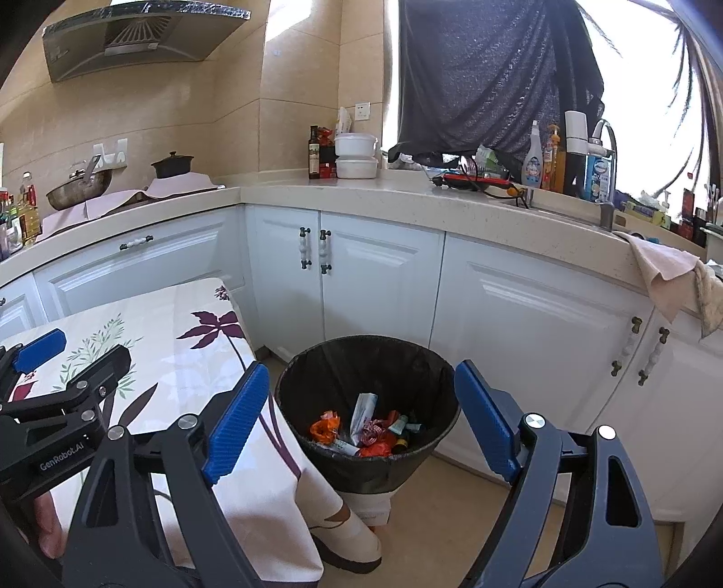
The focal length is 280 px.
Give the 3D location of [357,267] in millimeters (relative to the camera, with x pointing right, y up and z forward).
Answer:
(-14, 60, 676)

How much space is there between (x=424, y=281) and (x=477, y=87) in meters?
0.903

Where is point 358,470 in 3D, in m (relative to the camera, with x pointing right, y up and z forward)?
(-0.005, -0.212, 0.284)

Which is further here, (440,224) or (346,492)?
(440,224)

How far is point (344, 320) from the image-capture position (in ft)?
2.532

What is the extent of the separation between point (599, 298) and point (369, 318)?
0.530 meters

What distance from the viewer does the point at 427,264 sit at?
21.86 inches

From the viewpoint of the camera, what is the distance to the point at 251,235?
0.947 m

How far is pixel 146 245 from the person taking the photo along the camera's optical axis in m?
0.664

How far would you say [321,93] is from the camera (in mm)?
1055

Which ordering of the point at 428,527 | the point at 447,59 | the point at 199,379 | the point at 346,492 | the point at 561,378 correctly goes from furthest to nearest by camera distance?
the point at 447,59 → the point at 428,527 → the point at 561,378 → the point at 346,492 → the point at 199,379

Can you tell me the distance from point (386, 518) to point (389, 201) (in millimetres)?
657

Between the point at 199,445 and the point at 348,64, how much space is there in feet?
4.935

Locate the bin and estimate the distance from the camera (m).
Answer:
(294,385), 0.419 m

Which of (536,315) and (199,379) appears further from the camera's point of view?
(536,315)

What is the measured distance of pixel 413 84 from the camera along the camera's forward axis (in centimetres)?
98.2

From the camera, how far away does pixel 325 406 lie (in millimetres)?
460

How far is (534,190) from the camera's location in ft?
2.483
